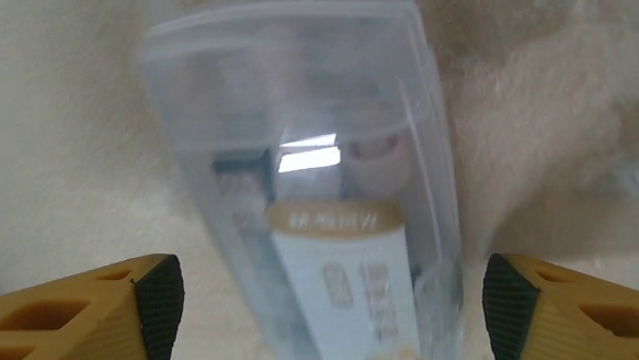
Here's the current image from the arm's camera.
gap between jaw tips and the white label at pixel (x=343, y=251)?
About 1.0 inches.
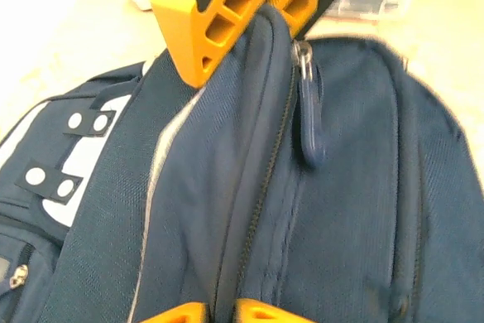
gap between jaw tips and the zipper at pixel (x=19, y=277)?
About 7.8 inches.
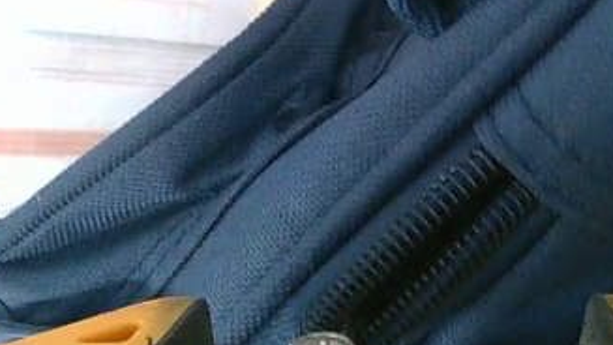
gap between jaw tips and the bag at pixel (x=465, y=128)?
About 1.1 inches.
